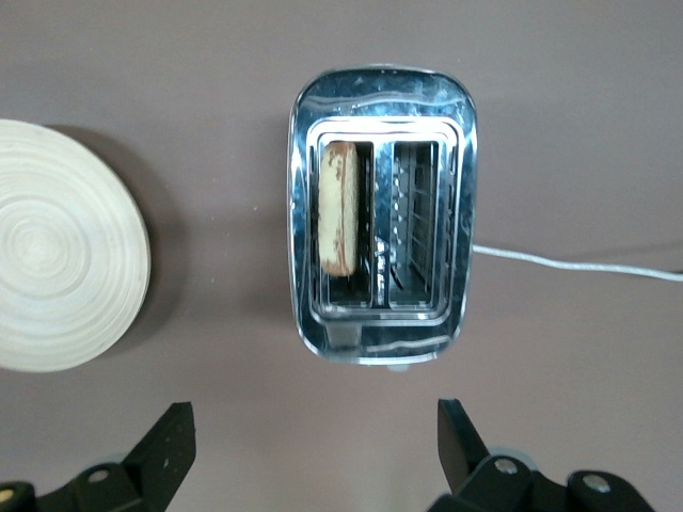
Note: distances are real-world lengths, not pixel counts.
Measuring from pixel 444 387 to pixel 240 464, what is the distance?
1.019 ft

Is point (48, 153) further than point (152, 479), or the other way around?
point (48, 153)

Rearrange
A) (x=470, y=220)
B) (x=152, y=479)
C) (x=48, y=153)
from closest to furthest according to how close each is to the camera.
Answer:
(x=152, y=479)
(x=470, y=220)
(x=48, y=153)

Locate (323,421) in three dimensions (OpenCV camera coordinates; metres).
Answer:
(-0.028, 0.230, 0.576)

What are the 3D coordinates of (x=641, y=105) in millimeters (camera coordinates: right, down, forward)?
(359, -184, 492)

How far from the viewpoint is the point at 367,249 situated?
14.43 inches

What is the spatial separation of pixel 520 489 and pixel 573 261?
508 millimetres

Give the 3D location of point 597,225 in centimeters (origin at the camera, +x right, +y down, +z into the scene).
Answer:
(32.3, -4.1, 52.2)

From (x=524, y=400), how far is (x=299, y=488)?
0.35 metres

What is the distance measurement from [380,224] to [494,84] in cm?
27.2

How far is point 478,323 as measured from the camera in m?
0.55

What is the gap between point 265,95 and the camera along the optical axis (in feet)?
1.59

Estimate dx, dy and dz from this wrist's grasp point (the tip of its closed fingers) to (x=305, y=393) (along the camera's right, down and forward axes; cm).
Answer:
(-4.2, 12.6, 40.3)

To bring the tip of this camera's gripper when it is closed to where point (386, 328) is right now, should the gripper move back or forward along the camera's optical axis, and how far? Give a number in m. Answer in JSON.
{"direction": "forward", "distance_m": 0.196}

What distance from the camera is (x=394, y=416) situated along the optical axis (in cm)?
57.6

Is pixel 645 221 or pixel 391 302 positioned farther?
pixel 645 221

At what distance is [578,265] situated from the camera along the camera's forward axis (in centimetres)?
53.2

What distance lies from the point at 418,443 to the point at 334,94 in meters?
0.49

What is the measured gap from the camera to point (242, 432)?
57.8 cm

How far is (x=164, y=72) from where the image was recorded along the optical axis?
478 mm

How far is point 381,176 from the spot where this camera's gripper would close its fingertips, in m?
0.21

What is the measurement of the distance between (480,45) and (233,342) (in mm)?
479

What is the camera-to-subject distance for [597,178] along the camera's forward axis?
1.673 ft

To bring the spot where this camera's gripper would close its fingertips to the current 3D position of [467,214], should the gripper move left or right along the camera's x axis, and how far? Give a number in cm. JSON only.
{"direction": "right", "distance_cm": 11.4}

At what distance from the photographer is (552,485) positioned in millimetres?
104

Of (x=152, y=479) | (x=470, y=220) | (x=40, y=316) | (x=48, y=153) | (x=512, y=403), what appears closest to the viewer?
(x=152, y=479)

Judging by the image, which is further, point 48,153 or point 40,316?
point 40,316
